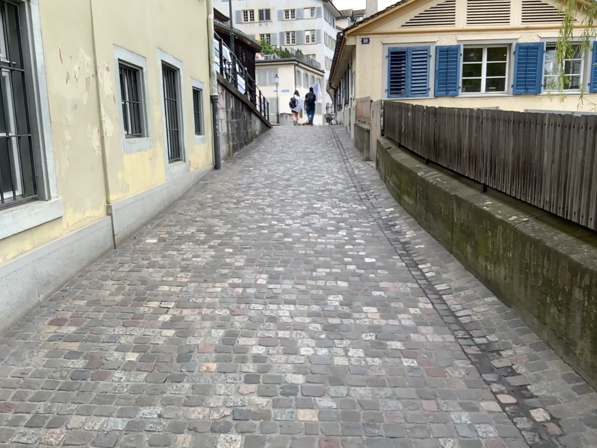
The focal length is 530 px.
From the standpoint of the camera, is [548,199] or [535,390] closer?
[535,390]

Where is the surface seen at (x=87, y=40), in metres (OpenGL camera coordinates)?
(-1.80, 1.55, -4.52)

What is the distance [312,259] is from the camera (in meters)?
4.67

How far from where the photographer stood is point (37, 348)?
299 centimetres

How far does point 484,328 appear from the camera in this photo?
10.8 ft

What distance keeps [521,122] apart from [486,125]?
60 centimetres

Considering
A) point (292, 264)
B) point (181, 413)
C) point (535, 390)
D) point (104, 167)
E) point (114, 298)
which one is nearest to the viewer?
point (181, 413)

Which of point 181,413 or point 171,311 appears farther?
point 171,311

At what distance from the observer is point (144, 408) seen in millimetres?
2460

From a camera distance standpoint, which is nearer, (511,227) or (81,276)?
(511,227)

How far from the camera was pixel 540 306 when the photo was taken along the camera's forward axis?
10.1ft

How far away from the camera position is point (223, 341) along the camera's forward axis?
314 cm

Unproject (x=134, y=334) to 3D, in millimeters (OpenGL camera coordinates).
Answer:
(-987, -659, -3201)

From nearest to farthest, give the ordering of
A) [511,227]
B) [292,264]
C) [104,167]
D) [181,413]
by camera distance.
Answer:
1. [181,413]
2. [511,227]
3. [292,264]
4. [104,167]

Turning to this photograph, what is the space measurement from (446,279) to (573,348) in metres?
1.46

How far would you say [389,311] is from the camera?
360 cm

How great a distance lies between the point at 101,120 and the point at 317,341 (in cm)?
309

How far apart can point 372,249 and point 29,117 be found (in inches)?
119

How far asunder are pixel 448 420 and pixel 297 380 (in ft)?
2.48

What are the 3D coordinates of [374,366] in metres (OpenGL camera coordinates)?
(0.41, -0.77, -2.89)

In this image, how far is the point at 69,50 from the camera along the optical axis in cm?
421

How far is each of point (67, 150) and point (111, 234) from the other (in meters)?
0.99

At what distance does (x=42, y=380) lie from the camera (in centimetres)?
266
